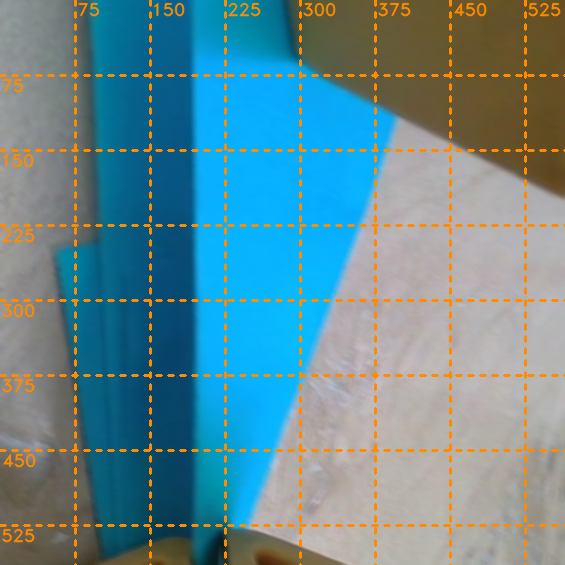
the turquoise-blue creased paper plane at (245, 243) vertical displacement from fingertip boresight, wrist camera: 4 centimeters up
